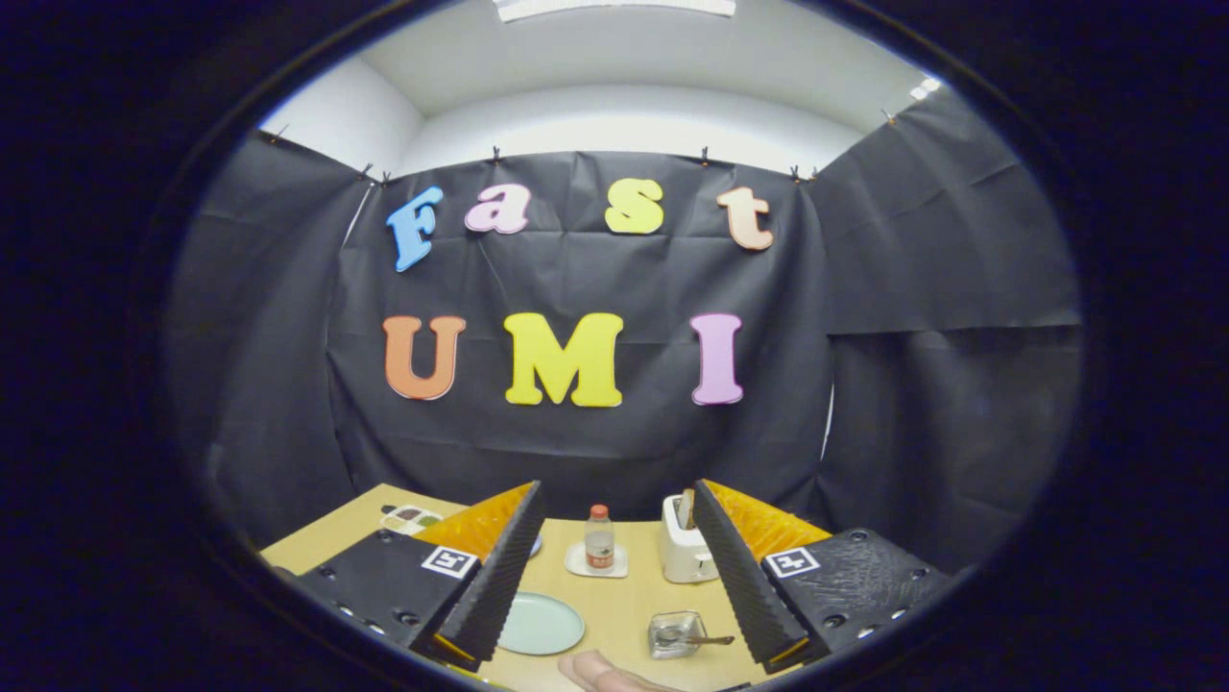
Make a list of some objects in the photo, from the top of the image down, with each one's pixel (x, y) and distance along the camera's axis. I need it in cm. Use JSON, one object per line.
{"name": "orange letter", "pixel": [740, 203], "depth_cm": 92.6}
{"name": "yellow letter", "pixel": [634, 209], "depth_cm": 93.5}
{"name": "purple letter", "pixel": [502, 209], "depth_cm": 90.7}
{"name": "blue letter", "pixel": [417, 215], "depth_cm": 87.8}
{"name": "black curtain", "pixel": [656, 242], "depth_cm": 92.6}
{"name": "orange letter", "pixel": [400, 331], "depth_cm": 84.1}
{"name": "purple letter", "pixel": [715, 332], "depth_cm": 89.6}
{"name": "yellow letter", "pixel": [588, 356], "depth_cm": 89.4}
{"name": "white tray", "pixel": [406, 519], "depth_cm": 54.8}
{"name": "plastic bottle", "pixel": [599, 543], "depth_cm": 46.6}
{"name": "white toaster", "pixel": [685, 556], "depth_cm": 42.5}
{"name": "white tray", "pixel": [575, 561], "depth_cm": 53.7}

